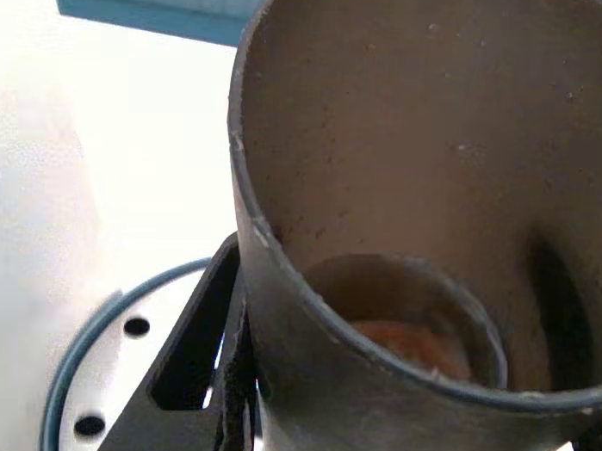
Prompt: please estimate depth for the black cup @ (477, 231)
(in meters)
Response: Estimated at 0.105 m.

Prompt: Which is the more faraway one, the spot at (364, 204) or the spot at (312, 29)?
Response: The spot at (364, 204).

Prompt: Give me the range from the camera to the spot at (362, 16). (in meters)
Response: Close to 0.084 m.

